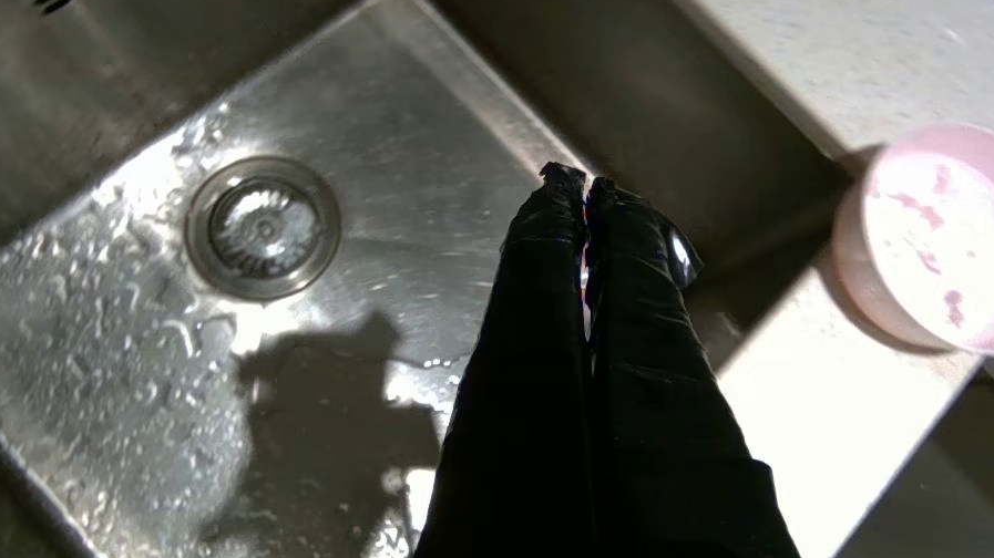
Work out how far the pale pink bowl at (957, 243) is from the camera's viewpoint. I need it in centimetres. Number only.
37.4
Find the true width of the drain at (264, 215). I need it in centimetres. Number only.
11.1
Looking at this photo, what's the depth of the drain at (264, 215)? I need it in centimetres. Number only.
54.9
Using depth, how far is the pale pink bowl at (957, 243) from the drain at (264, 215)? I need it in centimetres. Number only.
45.8
